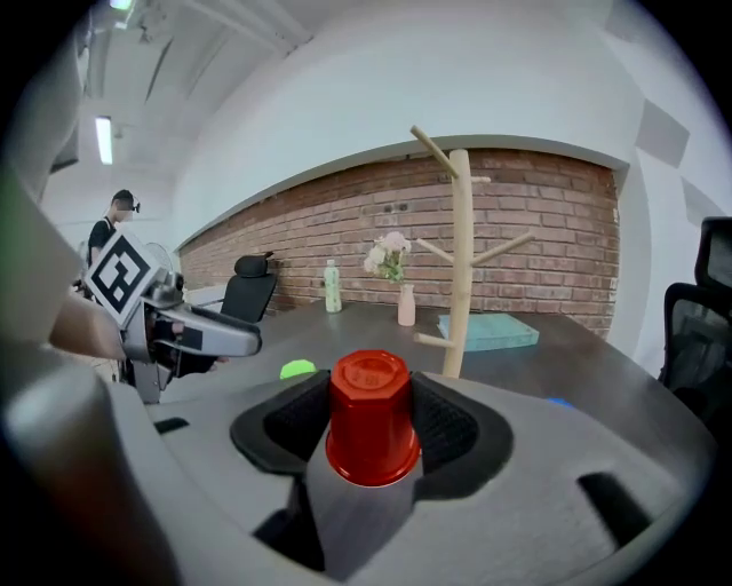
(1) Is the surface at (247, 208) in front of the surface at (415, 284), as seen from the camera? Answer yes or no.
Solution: no
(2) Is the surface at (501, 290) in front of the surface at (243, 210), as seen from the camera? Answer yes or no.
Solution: yes
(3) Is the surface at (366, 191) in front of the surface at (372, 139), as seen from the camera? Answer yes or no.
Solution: no
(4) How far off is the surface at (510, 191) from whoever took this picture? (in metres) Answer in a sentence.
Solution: The range from the camera to the surface at (510, 191) is 0.523 metres.
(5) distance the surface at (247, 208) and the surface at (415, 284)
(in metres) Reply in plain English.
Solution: Straight-line distance, the surface at (247, 208) to the surface at (415, 284): 1.432 metres.
